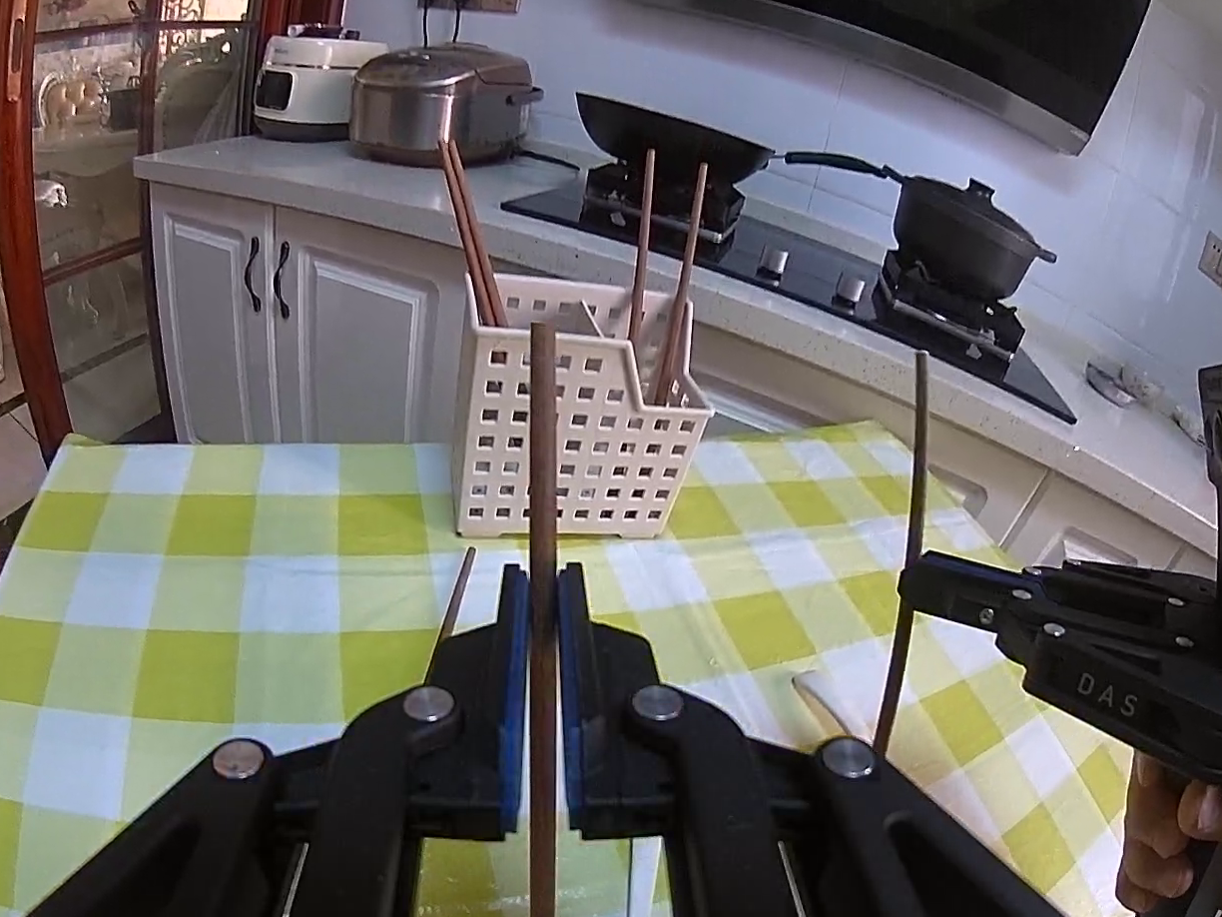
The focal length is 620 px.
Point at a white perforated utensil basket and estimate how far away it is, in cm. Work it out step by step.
Location: (626, 455)
Endpoints: (573, 533), (595, 285)
Apparent span = √((595 - 573)² + (533 - 285)²) = 249 px
Actual span ≈ 16.0 cm
Distance = focal length × actual span / apparent span = 620 × 16.0 / 249 = 39.8 cm
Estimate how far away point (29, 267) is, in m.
0.84
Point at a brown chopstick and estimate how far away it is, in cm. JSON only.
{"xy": [682, 292], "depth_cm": 39.1}
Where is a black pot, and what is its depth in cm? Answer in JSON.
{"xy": [970, 247], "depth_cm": 64.8}
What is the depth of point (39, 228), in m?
0.87
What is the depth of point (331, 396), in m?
0.96
